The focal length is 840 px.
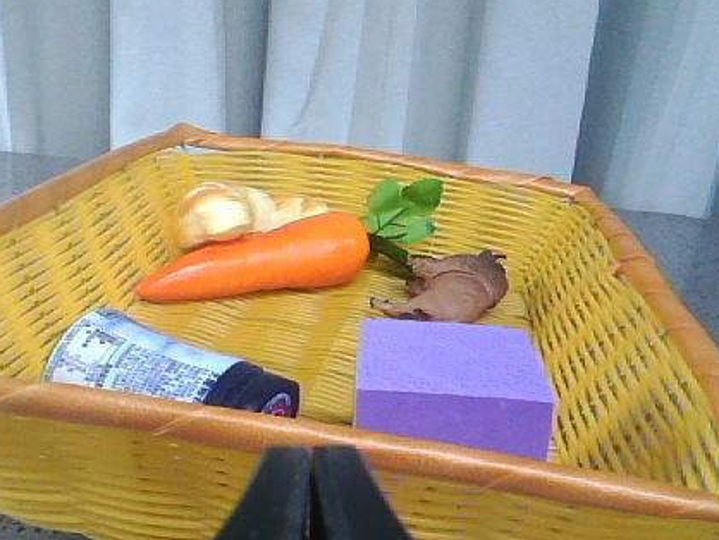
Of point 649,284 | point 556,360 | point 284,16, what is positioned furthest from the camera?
point 284,16

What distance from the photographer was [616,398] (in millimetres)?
339

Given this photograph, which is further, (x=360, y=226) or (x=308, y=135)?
(x=308, y=135)

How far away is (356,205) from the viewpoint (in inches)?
22.40

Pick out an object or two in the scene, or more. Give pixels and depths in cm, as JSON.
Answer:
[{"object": "purple block", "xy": [458, 386], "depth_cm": 26.7}, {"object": "silvery cylinder", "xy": [164, 367], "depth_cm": 28.2}, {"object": "yellow basket", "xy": [23, 401], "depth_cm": 21.5}]

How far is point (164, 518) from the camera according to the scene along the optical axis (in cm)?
24.8

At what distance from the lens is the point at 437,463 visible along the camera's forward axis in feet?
0.704

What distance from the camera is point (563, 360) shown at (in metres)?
0.410

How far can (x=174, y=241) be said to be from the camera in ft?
1.616

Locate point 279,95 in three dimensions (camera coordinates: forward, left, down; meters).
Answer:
(0.730, 0.069, -0.150)

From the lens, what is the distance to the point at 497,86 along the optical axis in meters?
0.728

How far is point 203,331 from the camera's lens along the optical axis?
1.403 ft

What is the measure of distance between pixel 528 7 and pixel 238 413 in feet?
1.862

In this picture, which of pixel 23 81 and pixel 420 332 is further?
pixel 23 81

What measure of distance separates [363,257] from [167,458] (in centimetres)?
28.1

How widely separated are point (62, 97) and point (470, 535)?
644 mm

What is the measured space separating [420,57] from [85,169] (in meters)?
0.373

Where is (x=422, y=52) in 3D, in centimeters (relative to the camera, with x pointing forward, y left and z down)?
(72.4, -5.2, -18.2)
